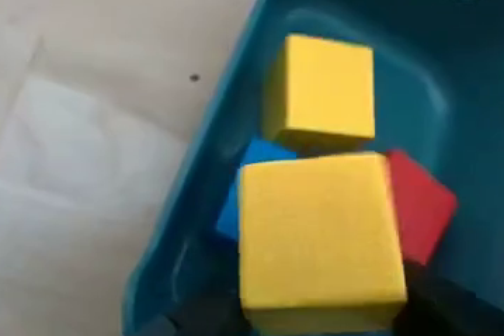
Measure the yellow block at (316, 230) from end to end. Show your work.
Real span ≈ 3.6 cm
Edge pixels: (309, 159), (326, 331)
Apparent span = √((326 - 309)² + (331 - 159)²) = 173 px
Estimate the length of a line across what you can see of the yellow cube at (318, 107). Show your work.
Real span ≈ 3.4 cm
Edge pixels: (318, 38), (318, 148)
Apparent span = 148 - 38 = 110 px
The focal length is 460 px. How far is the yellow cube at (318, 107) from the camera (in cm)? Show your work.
Distance from the camera = focal length · real span / apparent span = 460 · 3.4 / 110 = 14.2 cm
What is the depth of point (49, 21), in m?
0.146
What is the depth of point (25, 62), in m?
0.142
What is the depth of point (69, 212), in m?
0.141
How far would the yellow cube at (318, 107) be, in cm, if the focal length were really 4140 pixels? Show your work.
Distance from the camera = focal length · real span / apparent span = 4140 · 3.4 / 110 = 128.0 cm
